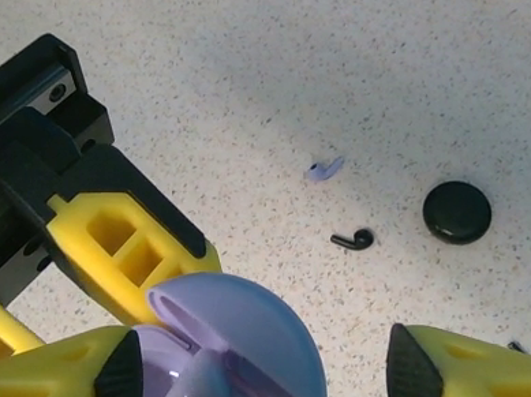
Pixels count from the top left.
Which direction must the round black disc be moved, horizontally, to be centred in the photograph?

Left

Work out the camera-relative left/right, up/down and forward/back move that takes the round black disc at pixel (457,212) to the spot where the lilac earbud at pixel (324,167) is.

Left: 92 millimeters / up: 32 millimeters / forward: 56 millimeters

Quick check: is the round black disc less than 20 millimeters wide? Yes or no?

No

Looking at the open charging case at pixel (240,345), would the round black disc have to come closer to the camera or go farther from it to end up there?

Closer

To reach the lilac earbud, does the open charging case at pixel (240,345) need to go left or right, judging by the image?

Right

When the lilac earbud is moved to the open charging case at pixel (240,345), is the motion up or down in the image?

Down

